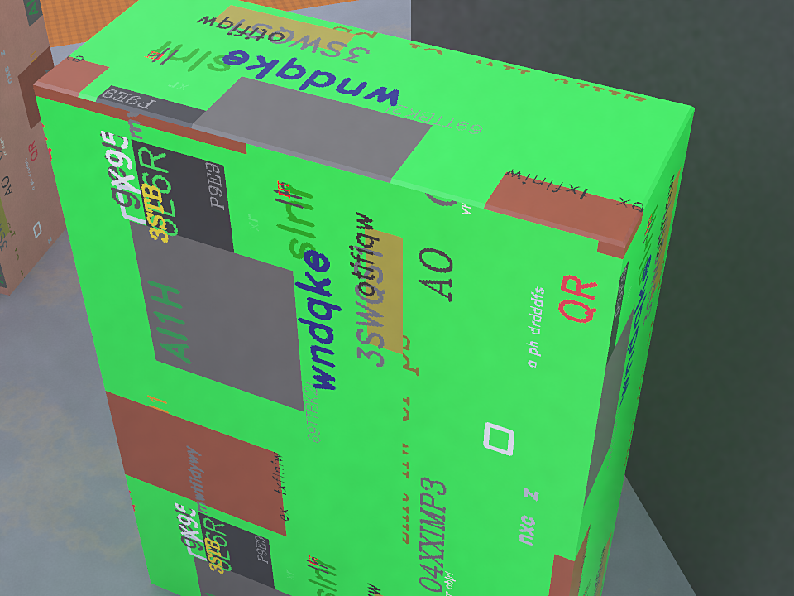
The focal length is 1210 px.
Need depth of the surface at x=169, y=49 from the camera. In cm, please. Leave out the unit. 30.5
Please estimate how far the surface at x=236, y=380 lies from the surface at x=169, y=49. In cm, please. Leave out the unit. 9.1
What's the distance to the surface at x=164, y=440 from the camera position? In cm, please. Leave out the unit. 37.0
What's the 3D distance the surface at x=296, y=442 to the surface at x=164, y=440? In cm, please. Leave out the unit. 5.2
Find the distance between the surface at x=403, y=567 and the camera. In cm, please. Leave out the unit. 35.7
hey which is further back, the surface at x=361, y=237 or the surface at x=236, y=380 surface at x=236, y=380
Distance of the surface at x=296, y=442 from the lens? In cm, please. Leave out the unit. 34.0
